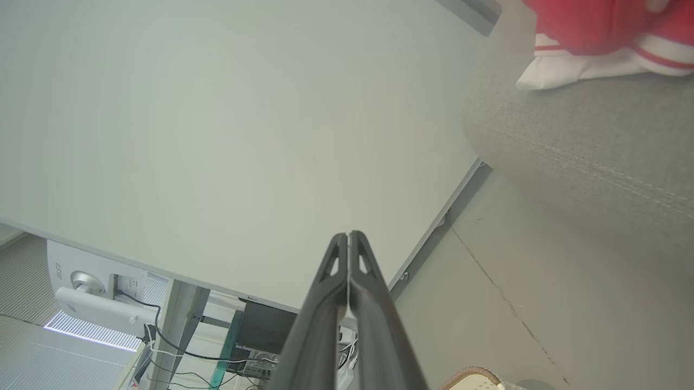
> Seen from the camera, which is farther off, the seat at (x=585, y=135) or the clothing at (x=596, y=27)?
The seat
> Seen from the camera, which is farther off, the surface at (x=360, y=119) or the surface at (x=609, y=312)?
The surface at (x=360, y=119)
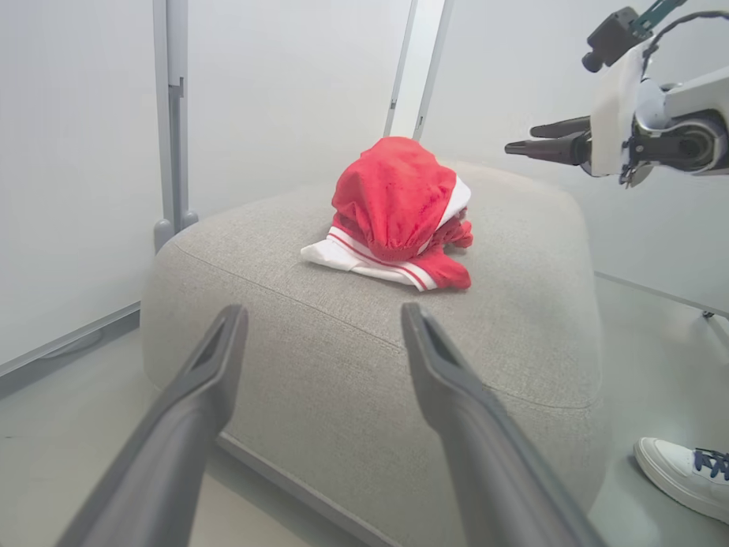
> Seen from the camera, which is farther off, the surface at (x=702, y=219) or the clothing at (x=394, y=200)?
The surface at (x=702, y=219)
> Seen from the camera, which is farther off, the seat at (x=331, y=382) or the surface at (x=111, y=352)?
The surface at (x=111, y=352)
